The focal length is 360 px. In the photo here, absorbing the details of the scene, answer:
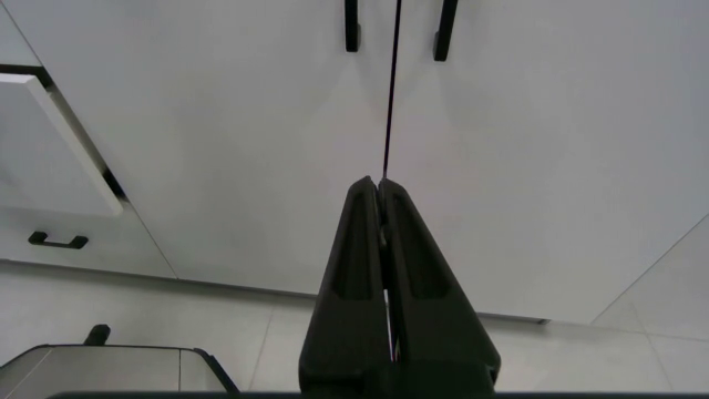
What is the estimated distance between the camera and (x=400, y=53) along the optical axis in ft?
1.085

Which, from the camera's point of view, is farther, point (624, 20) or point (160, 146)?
point (160, 146)

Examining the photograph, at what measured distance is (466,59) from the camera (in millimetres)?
328

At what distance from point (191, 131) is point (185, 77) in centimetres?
7.7

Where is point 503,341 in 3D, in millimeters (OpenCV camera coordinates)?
(297, 278, 707)

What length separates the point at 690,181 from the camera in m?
0.410

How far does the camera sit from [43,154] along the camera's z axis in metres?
0.503

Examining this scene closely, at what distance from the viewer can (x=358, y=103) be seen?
377mm

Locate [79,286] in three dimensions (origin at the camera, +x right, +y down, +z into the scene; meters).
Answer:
(-0.601, 0.188, 0.785)

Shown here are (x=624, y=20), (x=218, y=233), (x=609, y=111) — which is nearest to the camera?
(x=624, y=20)

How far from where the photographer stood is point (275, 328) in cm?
72.4

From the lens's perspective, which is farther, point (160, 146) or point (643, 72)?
point (160, 146)

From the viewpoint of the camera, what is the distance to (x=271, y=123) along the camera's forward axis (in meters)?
0.411

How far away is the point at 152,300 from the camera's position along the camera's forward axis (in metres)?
0.761

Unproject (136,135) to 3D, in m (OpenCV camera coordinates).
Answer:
(-0.273, -0.082, 0.452)

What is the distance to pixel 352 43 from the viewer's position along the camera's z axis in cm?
31.0

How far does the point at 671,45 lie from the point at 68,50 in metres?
0.572

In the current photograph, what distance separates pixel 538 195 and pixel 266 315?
1.831 feet

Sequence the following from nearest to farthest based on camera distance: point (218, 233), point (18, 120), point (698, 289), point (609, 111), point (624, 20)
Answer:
point (624, 20), point (609, 111), point (18, 120), point (218, 233), point (698, 289)

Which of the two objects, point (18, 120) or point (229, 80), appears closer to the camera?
point (229, 80)

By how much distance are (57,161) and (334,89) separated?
17.00 inches

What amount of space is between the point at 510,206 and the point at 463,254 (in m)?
0.126

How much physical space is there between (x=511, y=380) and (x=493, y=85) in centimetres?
57.2
